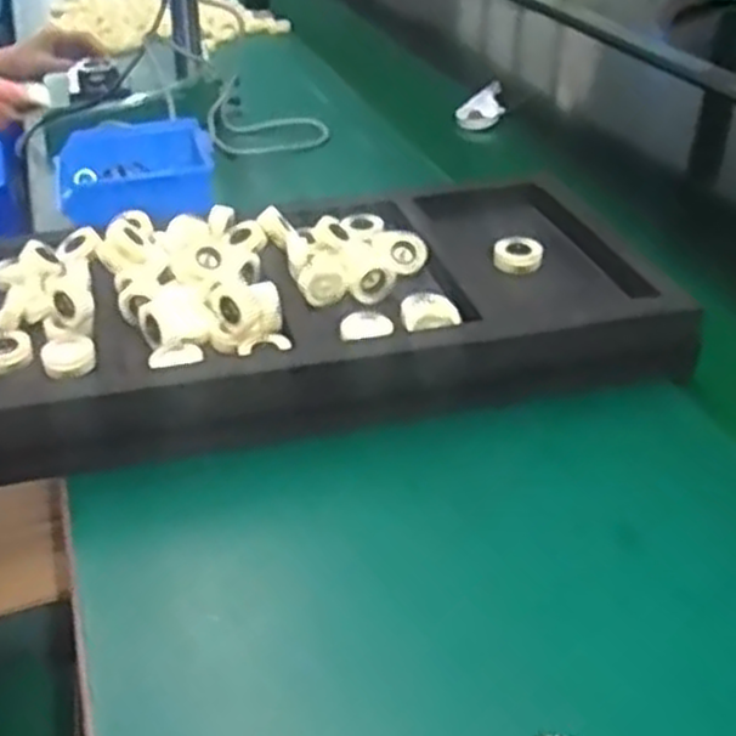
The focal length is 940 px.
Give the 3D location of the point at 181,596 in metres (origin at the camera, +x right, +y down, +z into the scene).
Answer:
(-0.095, 0.116, 0.473)

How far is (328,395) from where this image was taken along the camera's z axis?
54.7cm

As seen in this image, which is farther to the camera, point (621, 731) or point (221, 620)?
point (221, 620)

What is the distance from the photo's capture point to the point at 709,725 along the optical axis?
16.56 inches

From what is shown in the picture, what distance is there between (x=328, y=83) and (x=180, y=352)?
0.779m

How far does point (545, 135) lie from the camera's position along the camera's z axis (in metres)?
1.892

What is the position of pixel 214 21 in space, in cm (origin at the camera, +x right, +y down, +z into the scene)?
(-23.1, -52.2, 138.0)

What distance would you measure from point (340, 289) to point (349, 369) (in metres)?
0.091

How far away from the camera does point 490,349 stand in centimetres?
55.8

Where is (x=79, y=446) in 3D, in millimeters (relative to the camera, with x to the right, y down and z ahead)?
(-165, 45, 523)

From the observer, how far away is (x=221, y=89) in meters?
1.043

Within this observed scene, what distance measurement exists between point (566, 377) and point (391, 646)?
0.214 m

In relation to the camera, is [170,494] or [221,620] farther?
[170,494]

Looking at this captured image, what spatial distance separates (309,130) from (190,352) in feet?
1.708

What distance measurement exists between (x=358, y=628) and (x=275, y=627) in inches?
1.60

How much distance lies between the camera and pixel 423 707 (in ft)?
1.385

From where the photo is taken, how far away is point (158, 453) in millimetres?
536

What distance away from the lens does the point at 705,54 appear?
5.518ft

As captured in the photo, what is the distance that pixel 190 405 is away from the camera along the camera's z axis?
527 mm

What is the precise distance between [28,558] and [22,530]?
3.3 cm

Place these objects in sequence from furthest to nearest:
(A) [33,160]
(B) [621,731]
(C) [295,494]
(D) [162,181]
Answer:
(A) [33,160] → (D) [162,181] → (C) [295,494] → (B) [621,731]

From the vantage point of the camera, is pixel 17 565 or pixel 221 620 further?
pixel 17 565

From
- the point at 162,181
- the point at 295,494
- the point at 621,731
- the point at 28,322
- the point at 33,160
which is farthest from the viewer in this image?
the point at 33,160
